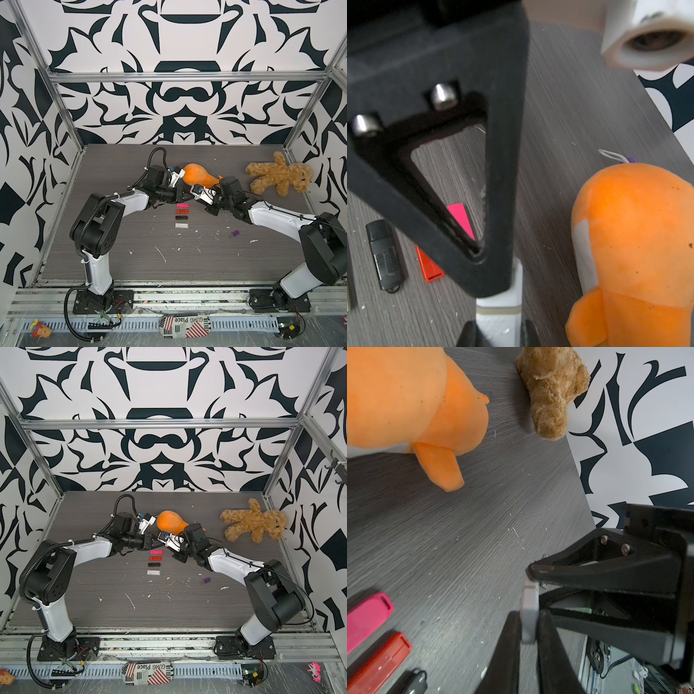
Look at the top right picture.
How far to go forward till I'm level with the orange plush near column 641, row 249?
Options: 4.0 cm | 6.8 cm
6.8 cm
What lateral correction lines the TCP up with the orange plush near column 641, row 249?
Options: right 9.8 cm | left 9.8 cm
right 9.8 cm
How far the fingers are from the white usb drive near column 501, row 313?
1.2 cm
